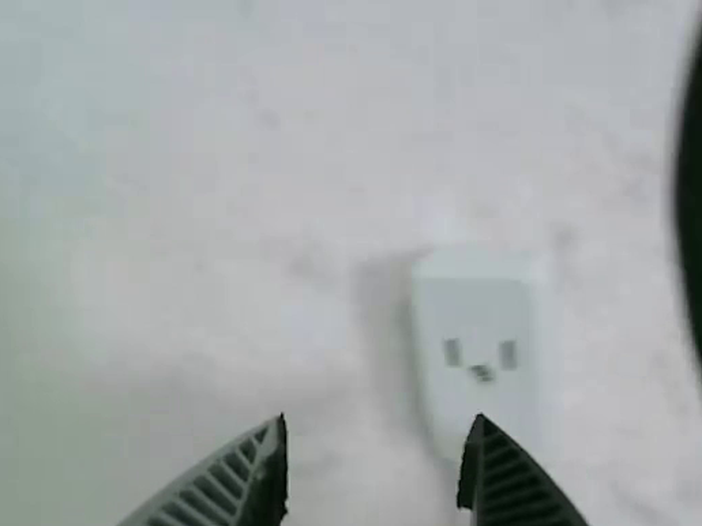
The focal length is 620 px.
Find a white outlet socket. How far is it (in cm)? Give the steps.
Location: (477, 348)
Endpoints: (413, 364), (537, 352)
Span in pixels = √((537 − 413)² + (364 − 352)²) = 125 px
Actual span ≈ 2.9 cm
Depth = focal length × actual span ÷ span in pixels = 620 × 2.9 ÷ 125 = 14.4 cm
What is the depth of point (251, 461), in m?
0.115
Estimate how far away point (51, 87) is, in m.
0.141
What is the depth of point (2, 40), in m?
0.144
